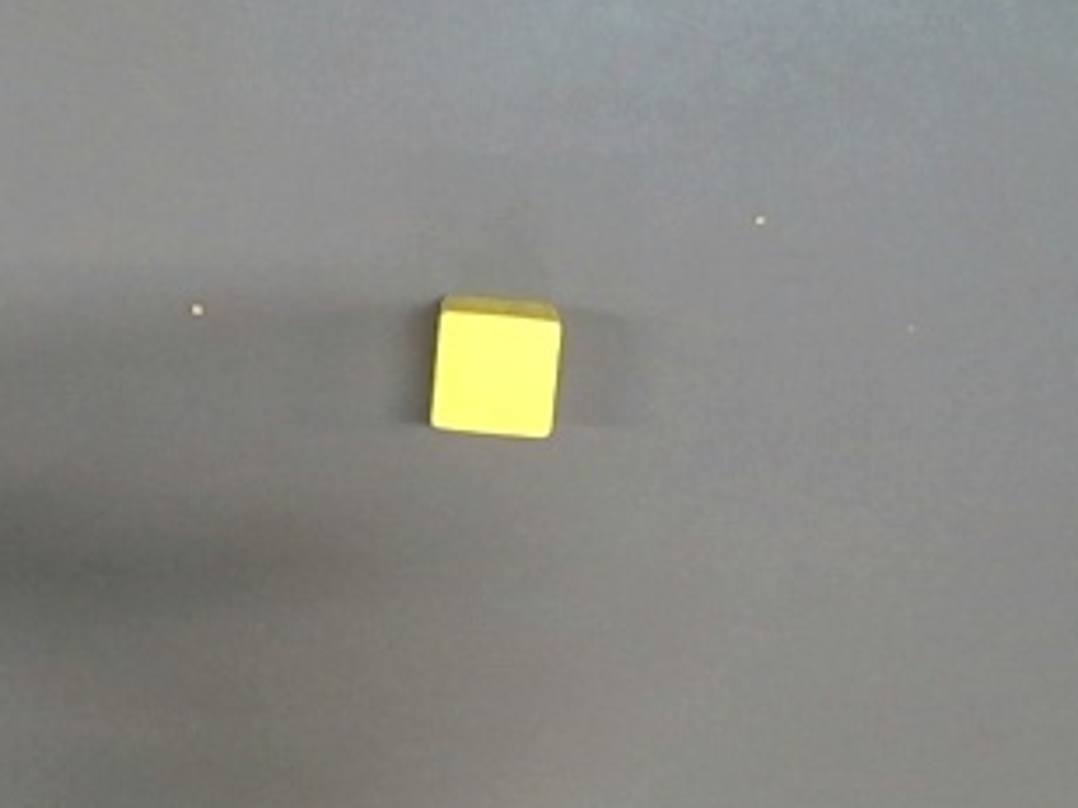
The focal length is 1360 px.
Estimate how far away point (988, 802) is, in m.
0.645
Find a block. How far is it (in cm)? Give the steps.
Position in the image: (495, 341)
Opposite edges: (491, 431), (502, 302)
Span in the image = √((502 - 491)² + (431 - 302)²) = 129 px
Real span ≈ 5.3 cm
Depth = focal length · real span / span in the image = 1360 · 5.3 / 129 = 55.9 cm
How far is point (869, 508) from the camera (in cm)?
61.1
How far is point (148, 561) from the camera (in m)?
0.631
